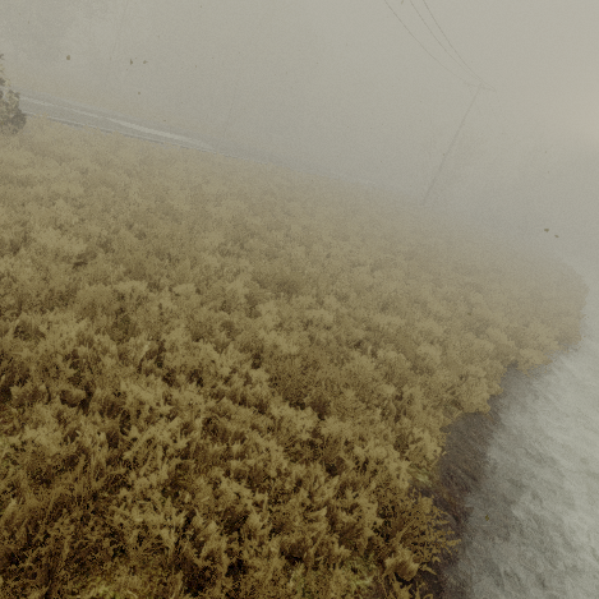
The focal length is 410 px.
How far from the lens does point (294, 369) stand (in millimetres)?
6061

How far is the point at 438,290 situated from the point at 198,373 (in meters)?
10.7

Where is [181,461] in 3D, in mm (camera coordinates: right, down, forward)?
(-1196, 1607, 4211)

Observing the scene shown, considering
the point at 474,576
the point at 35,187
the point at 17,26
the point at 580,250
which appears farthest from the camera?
the point at 580,250

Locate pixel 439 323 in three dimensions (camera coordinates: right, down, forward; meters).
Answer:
(3.32, 0.52, 10.21)

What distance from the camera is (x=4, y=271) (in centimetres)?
579

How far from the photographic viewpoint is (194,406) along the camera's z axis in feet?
15.6

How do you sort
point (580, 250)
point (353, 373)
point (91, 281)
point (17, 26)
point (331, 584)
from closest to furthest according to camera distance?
point (331, 584) < point (91, 281) < point (353, 373) < point (17, 26) < point (580, 250)

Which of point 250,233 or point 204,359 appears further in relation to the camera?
point 250,233

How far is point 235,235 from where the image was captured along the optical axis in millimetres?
10920

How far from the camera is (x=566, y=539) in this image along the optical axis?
20.6ft

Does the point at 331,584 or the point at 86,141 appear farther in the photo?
the point at 86,141

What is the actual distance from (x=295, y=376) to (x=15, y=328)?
153 inches

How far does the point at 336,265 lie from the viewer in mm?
11978

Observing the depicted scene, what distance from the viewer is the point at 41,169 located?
1003 centimetres

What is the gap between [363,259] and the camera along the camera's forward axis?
13539 mm

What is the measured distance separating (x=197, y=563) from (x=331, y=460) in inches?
92.1

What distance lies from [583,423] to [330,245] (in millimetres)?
8031

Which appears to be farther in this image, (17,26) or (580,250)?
(580,250)
